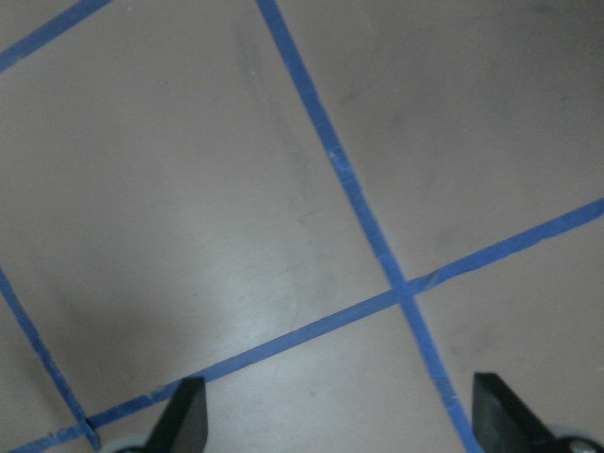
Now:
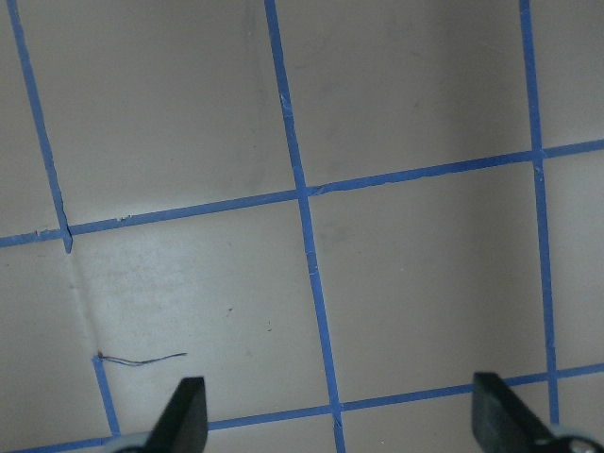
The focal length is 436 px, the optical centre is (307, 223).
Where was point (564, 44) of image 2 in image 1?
out of view
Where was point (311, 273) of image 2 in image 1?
[451, 407]
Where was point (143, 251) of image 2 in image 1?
hidden
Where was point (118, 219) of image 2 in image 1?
[148, 395]
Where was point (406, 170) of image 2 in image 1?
[571, 211]
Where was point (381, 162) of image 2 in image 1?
[524, 211]
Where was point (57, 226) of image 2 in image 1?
[73, 422]
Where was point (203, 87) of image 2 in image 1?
[207, 176]
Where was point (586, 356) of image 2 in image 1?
out of view
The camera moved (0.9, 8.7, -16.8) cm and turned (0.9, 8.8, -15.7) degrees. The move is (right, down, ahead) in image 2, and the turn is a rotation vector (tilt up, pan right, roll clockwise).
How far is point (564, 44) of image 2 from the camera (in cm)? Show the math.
Same point in image 1: out of view, so can't triangulate
Depth ≈ 42.2 cm
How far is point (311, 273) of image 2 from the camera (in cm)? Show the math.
Same point in image 1: (451, 407)
Lens distortion: small
Corrected for the turn = (451, 407) rotated by (-0.9, -8.8, 15.7) degrees = (327, 432)
Parallax in y = 432 − 273 = 159 px
Pixels from centre = 432 − 223 = 209 px
Depth = (focal length × move down − pixels from centre × move ahead) ÷ parallax = (436 × 8.7 − 209 × (-16.8)) ÷ 159 = (3793.2 − (-3511.2)) ÷ 159 = 7304.4 ÷ 159 = 45.9 cm
